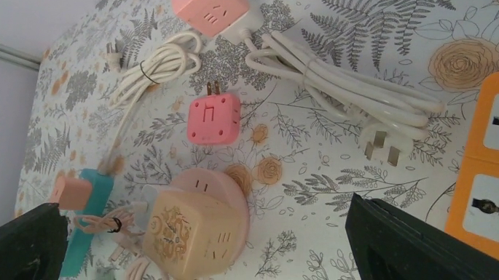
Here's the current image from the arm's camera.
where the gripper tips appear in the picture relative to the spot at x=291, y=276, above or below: above
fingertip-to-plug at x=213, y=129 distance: 25.0 centimetres
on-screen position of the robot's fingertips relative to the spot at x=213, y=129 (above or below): below
